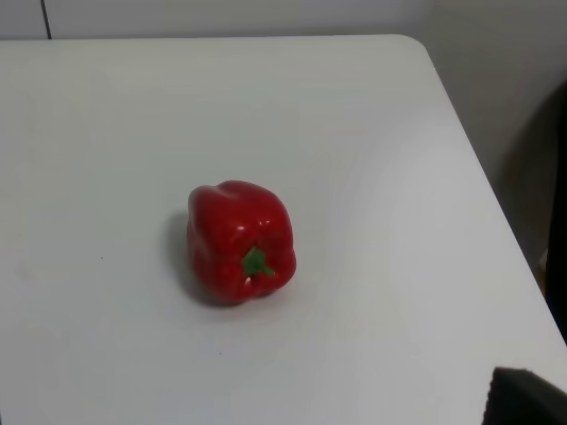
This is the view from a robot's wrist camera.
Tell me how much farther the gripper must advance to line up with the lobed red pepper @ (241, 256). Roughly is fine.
about 29cm
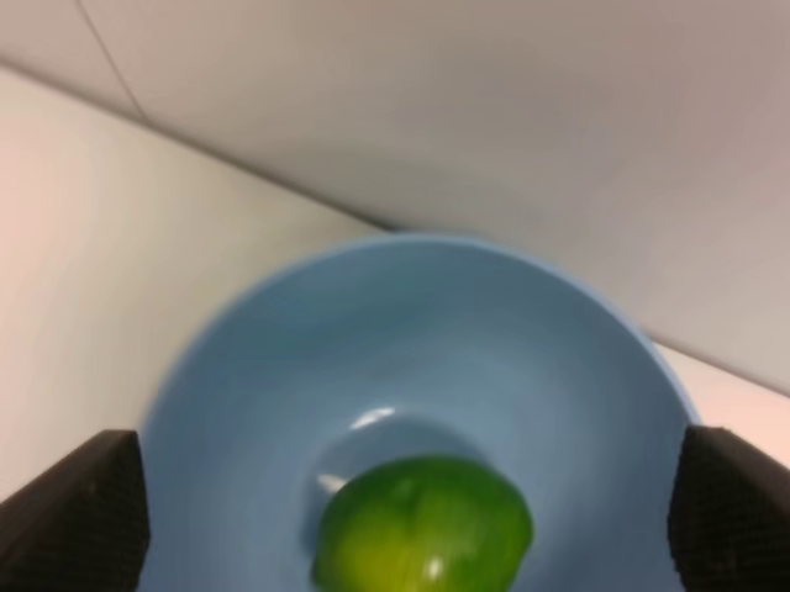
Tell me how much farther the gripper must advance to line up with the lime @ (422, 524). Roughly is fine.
about 10cm
